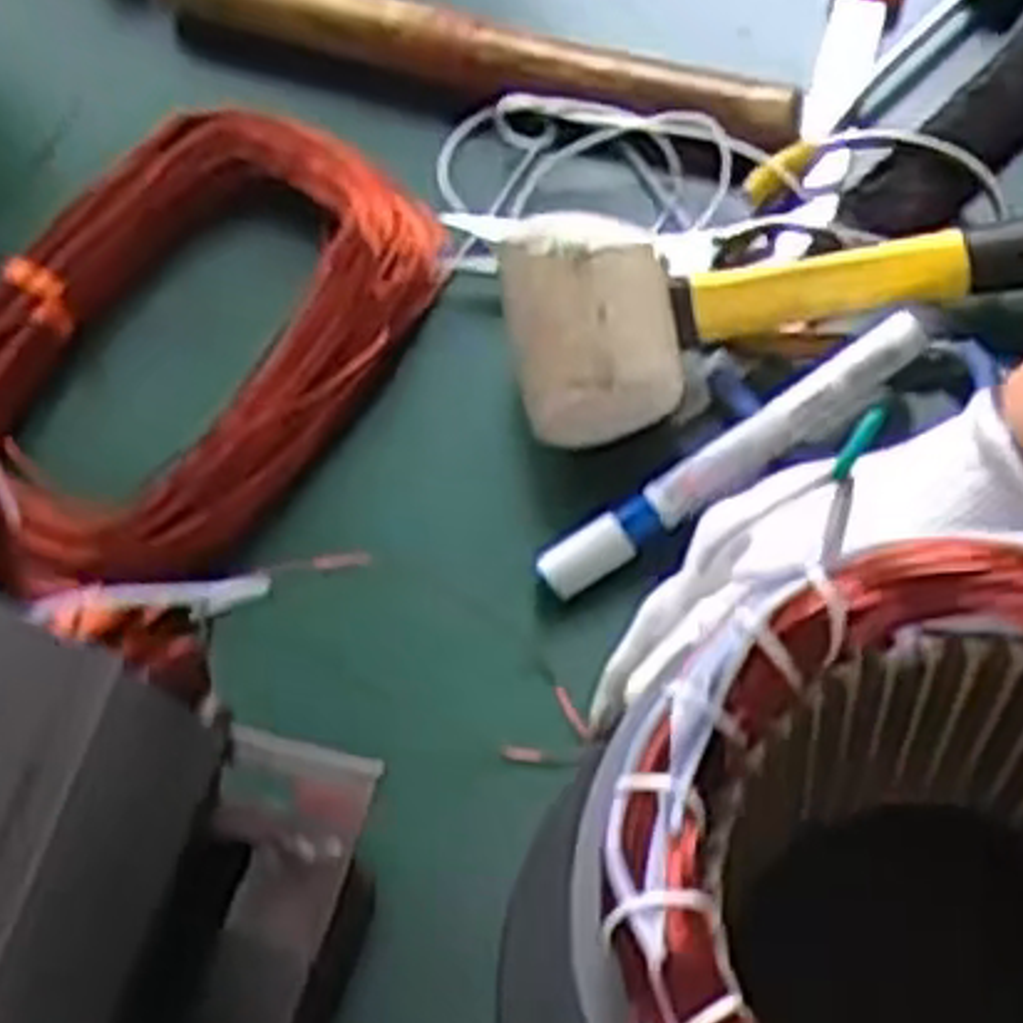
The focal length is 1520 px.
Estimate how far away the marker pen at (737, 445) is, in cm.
46.6
